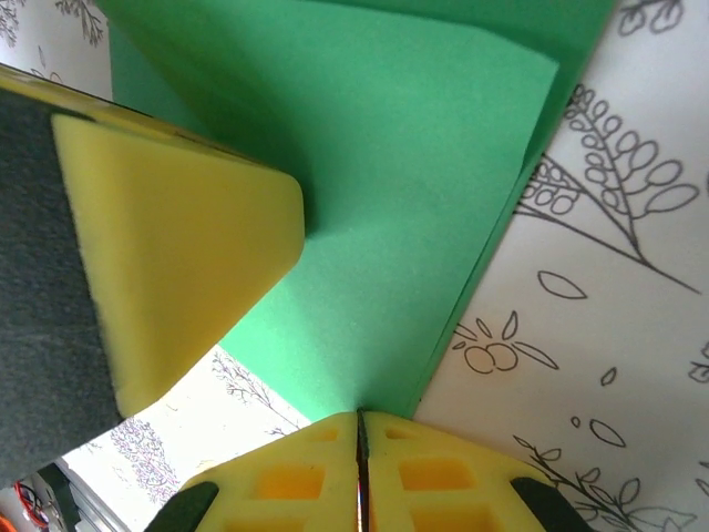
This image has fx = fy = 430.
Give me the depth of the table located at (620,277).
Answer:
~5.4 cm.
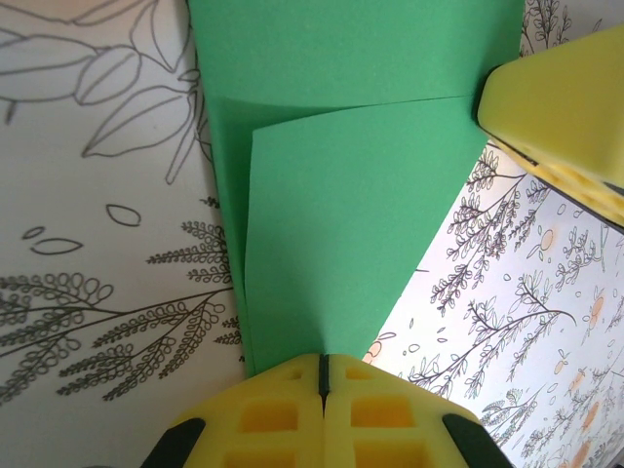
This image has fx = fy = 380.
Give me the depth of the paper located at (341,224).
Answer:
~8.7 cm.
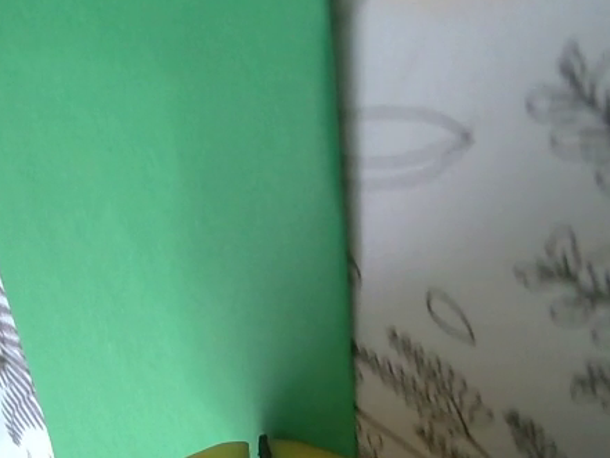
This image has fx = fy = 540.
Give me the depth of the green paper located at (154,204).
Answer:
~8.7 cm.
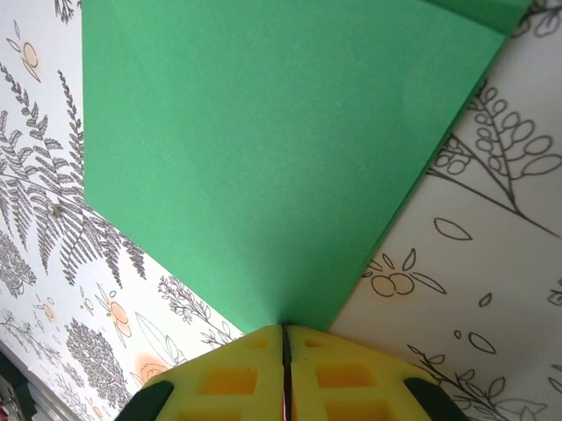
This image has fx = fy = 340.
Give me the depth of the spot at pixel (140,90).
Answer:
~8.7 cm.
